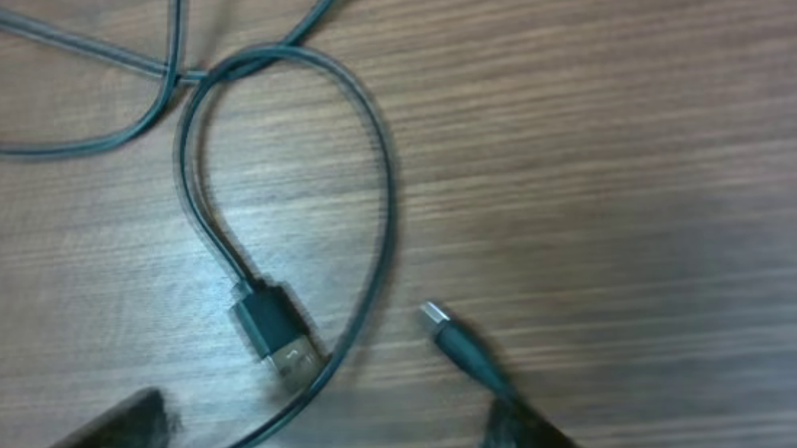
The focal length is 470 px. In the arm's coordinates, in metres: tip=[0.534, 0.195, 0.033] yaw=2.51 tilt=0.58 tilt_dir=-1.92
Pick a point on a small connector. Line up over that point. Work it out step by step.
Small connector: pixel (272, 321)
Spot straight below the gripper: (355, 381)
Error right in the picture ≈ -0.022 m
Error up in the picture ≈ 0.017 m
Picture right, in the arm's axes = (cos(yaw), sin(yaw)) = (cos(2.51), sin(2.51)) = (-0.807, 0.590)
Picture up, in the arm's axes = (-sin(yaw), cos(yaw)) = (-0.590, -0.807)
Move = error right × picture right + error up × picture up = -0.022 × (-0.807, 0.590) + 0.017 × (-0.590, -0.807) = (0.008, -0.027) m
Goal = tip + move = (0.534, 0.195) + (0.008, -0.027) = (0.542, 0.168) m
Distance to move = √(0.008² + (-0.027)²) = 0.028 m
Already lined up (within 0.02 m)? 0.028 ≥ 0.02, so no
